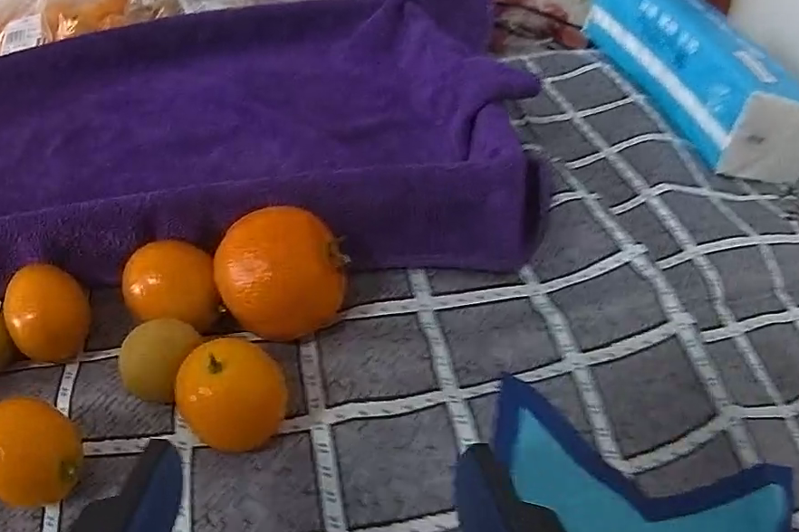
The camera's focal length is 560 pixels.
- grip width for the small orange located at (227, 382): 3.2 centimetres
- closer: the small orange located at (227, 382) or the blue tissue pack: the small orange
